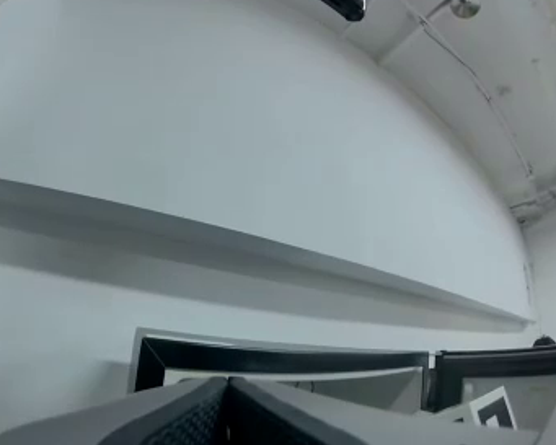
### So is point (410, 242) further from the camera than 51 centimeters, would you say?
Yep.

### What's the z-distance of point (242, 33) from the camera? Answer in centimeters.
93.6 centimeters.

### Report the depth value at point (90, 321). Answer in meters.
0.430 meters.

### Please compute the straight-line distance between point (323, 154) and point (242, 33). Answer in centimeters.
63.9 centimeters.

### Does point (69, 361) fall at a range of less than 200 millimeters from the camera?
Nope.

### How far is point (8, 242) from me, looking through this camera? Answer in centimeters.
37.4 centimeters.

